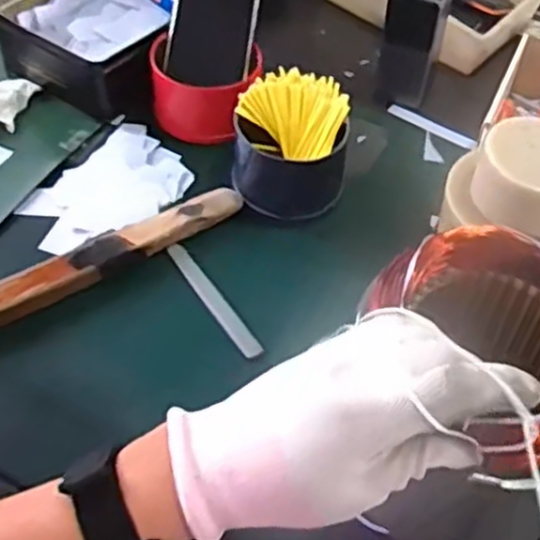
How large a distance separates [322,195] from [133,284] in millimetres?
176

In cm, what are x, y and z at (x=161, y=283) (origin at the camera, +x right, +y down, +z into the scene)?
(-8.7, 1.0, 61.8)

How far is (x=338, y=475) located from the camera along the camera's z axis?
0.32m

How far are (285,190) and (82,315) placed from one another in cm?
19.4

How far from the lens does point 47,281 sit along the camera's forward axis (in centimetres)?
58.3

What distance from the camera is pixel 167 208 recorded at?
0.64 m

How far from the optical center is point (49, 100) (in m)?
0.73

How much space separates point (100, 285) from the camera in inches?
23.67

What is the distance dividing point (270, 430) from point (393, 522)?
162 millimetres

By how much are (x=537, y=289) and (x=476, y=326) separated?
0.145 feet

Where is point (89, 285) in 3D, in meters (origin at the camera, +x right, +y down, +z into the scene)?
(-0.139, 0.011, 0.598)

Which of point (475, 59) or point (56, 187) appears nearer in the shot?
point (56, 187)

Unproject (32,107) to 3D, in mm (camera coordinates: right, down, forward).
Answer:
(-223, -156, 725)

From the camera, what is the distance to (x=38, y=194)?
2.162 feet

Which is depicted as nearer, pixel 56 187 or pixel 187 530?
pixel 187 530

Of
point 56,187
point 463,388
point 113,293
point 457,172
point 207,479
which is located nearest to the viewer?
point 463,388

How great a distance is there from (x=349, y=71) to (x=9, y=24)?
348 millimetres

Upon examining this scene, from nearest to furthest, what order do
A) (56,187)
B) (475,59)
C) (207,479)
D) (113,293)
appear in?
1. (207,479)
2. (113,293)
3. (56,187)
4. (475,59)

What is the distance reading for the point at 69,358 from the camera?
591 millimetres

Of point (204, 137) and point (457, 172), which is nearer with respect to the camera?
point (457, 172)

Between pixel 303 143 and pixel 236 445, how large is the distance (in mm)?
351

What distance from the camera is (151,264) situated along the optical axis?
2.018ft

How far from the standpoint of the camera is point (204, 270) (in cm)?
63.9
